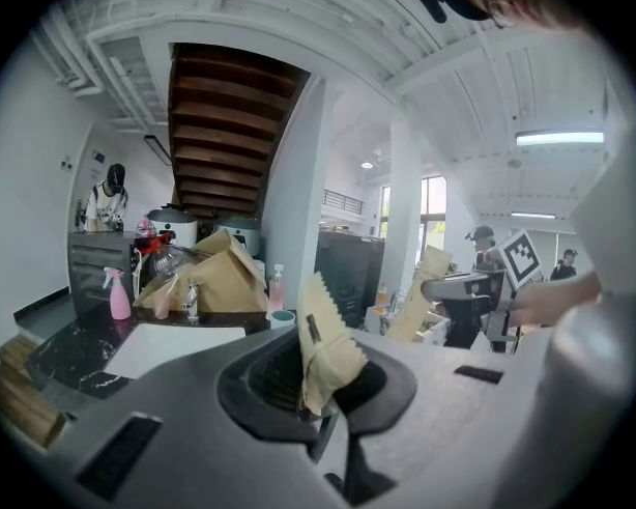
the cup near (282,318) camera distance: 0.520 meters.
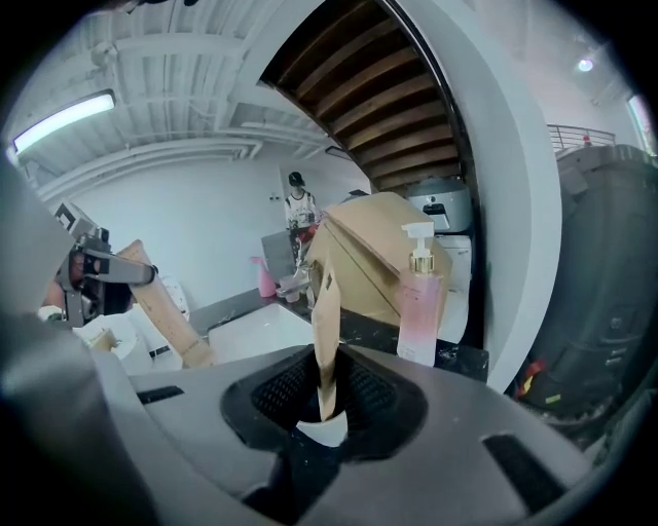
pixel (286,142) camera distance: 2.188 meters.
